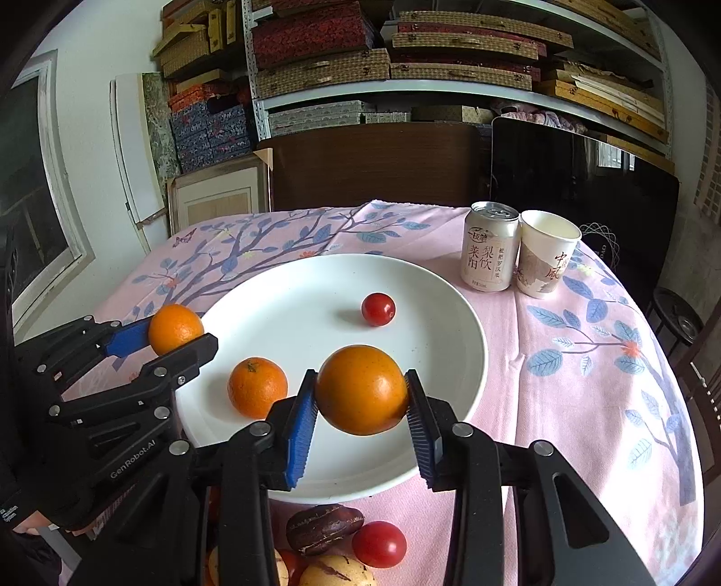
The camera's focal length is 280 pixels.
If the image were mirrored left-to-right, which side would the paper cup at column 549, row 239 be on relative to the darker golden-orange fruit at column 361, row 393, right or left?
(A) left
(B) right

A

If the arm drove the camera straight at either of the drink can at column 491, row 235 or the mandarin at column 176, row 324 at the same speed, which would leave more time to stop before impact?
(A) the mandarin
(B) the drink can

B

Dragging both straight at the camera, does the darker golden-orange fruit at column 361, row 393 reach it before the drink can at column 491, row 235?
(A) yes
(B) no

A

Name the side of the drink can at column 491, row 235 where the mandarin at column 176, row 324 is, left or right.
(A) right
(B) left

B

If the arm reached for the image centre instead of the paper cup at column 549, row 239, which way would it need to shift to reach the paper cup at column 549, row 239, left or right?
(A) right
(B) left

A

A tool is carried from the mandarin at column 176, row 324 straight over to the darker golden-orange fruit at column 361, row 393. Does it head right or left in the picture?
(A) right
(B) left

A

